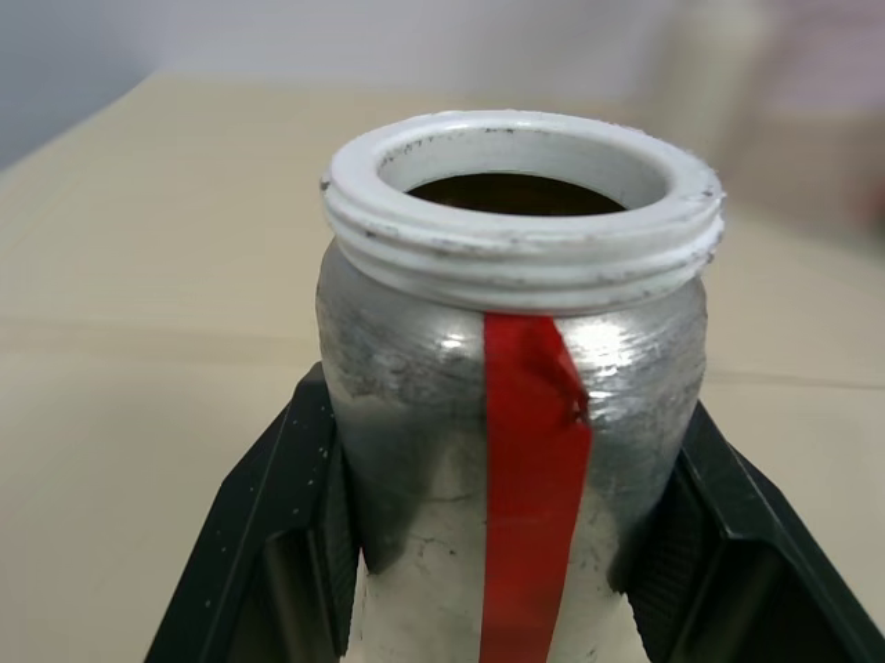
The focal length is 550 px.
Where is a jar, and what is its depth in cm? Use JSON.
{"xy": [404, 276], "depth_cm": 5.4}
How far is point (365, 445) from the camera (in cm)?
6.2
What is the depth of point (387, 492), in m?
0.063
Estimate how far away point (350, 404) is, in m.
0.061
